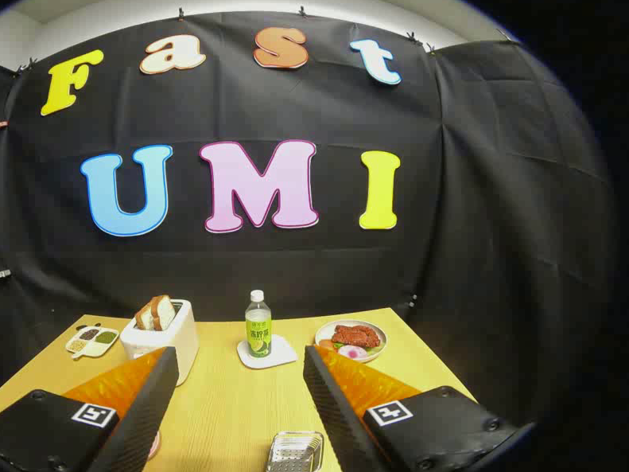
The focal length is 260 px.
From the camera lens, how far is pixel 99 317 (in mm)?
690

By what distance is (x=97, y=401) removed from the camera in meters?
0.055

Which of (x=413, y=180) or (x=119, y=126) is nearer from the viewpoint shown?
(x=119, y=126)

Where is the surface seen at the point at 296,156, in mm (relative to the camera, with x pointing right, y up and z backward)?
(-47, 287, -791)

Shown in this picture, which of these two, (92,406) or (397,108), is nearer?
(92,406)

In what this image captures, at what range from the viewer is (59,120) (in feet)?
1.750

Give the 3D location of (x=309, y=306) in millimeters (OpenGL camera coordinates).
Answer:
(-9, -286, -899)

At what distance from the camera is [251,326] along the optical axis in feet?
1.828

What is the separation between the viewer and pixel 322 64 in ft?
2.488

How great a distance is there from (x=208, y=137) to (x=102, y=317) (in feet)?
2.836

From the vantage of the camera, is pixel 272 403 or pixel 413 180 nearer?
pixel 272 403

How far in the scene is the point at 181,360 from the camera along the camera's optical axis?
18.11 inches

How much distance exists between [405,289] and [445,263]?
8.17 inches

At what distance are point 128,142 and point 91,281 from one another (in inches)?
23.87

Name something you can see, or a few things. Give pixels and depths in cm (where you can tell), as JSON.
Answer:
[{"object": "green-labelled bottle", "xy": [258, 326], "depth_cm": 55.5}, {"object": "small condiment tray", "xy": [91, 341], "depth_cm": 51.5}, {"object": "white toaster", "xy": [163, 338], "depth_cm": 42.0}, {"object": "white coaster", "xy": [278, 357], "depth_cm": 58.7}, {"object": "wooden table", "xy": [223, 415], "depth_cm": 37.7}, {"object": "wire cutlery holder", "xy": [293, 457]}]

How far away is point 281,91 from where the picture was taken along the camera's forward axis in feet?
2.446

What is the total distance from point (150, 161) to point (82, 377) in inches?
30.44

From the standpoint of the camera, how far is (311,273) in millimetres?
876
